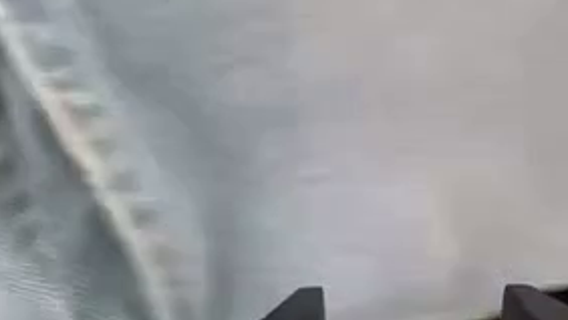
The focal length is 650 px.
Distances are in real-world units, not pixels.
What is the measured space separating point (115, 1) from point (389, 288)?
102 mm

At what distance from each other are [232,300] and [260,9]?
0.08 metres

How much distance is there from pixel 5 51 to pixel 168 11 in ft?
0.12

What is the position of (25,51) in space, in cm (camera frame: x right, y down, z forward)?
(-5.5, -2.3, 14.9)

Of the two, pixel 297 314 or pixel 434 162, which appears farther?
pixel 434 162

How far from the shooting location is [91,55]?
154 millimetres

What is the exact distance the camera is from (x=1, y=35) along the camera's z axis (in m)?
0.15

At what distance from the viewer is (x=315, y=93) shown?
169 mm

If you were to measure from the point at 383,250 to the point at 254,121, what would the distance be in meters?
0.05

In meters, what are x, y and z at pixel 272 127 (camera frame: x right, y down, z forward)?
(-0.002, -0.008, 0.170)

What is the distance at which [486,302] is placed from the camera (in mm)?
190

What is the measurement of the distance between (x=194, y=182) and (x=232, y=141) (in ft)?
0.05

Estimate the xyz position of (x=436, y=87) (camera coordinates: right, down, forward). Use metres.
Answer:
(0.041, -0.020, 0.176)

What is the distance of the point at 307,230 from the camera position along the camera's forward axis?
17.7cm

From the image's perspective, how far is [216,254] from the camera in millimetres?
175

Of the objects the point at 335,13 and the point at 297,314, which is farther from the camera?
the point at 335,13

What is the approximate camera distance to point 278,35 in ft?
0.53

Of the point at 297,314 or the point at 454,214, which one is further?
the point at 454,214

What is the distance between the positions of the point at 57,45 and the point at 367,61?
7.3 centimetres

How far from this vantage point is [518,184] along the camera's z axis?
18.8cm

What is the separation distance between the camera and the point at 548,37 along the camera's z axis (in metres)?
0.18
